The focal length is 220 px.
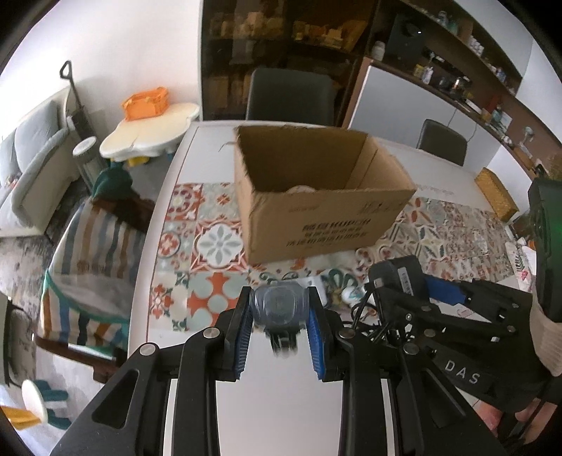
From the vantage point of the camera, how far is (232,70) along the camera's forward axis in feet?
2.99

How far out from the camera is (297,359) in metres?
0.26

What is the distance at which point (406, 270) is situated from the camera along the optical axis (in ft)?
0.47

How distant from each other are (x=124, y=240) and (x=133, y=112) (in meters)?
1.23

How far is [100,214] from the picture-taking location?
0.29 meters

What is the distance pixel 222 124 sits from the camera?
22.49 inches

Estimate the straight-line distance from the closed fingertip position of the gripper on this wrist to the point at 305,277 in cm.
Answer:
19.3

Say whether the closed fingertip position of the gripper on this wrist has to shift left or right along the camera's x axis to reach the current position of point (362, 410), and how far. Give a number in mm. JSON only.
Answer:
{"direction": "right", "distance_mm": 23}

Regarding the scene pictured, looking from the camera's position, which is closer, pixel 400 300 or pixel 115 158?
pixel 400 300

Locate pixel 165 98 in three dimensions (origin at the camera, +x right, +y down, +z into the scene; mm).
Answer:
(-758, -942, 1072)

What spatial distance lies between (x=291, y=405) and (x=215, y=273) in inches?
8.75

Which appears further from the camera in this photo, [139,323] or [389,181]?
[389,181]

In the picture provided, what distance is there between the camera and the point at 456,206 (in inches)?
20.68

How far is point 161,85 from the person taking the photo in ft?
3.46

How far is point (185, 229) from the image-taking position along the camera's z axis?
1.148 feet

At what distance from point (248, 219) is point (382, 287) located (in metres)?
0.15

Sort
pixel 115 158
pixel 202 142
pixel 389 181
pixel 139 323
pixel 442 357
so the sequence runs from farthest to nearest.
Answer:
1. pixel 115 158
2. pixel 202 142
3. pixel 389 181
4. pixel 139 323
5. pixel 442 357

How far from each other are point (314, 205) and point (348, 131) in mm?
187

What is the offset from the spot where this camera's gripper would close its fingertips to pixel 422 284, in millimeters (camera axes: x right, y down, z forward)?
(118, 3, 16)

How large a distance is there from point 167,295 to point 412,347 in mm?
310

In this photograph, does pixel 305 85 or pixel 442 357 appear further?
pixel 305 85

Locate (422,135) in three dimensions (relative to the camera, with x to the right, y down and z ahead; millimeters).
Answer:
(592, -423, 670)

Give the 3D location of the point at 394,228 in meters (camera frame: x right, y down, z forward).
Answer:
(0.249, -0.021, 0.415)

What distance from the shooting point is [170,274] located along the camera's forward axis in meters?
0.30

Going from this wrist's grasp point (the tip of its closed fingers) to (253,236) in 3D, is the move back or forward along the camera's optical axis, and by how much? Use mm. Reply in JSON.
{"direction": "forward", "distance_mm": 125}

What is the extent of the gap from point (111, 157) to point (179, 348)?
129.7 centimetres

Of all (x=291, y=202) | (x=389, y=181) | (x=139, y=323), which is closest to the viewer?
(x=291, y=202)
